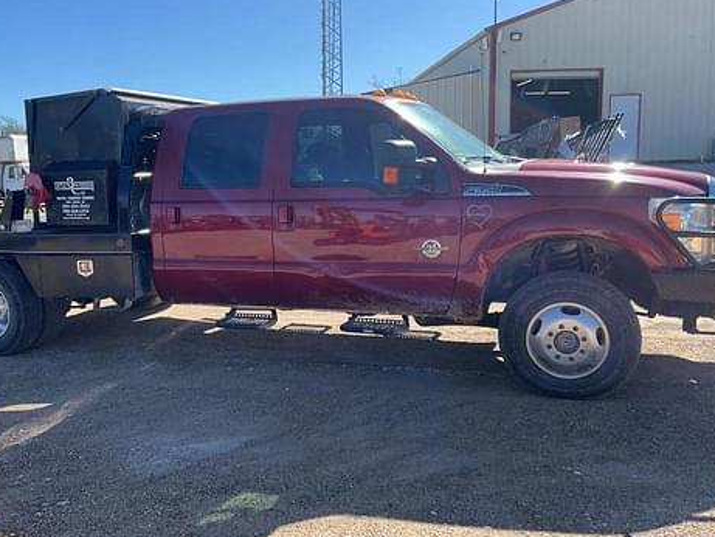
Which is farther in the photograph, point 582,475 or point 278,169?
point 278,169

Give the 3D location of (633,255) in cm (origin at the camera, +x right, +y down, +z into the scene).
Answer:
(178, -9, 506)

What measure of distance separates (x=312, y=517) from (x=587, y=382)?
2.35 metres

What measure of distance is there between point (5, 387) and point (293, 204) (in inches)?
102

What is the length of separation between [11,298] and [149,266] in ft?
4.32

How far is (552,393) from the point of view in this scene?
516cm

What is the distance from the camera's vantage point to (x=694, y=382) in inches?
219

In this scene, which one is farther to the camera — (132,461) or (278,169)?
(278,169)

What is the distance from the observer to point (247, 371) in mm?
5913

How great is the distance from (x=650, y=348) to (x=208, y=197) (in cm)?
383

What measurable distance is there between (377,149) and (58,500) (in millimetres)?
3089

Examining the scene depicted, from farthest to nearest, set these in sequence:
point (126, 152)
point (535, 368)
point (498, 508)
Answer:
point (126, 152)
point (535, 368)
point (498, 508)

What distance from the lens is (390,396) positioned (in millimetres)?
5273

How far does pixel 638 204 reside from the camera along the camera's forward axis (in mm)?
4946

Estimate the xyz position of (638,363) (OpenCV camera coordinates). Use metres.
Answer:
(1.98, 0.68, 5.54)

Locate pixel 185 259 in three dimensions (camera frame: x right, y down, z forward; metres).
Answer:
(-1.34, -0.07, 5.85)

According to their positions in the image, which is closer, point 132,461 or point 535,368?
point 132,461

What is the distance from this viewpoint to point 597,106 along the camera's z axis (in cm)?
2584

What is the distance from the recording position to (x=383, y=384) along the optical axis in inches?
219

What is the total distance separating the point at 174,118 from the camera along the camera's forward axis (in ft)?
19.5

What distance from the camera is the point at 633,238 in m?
4.96

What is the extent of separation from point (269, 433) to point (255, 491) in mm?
791

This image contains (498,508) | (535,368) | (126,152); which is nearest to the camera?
(498,508)
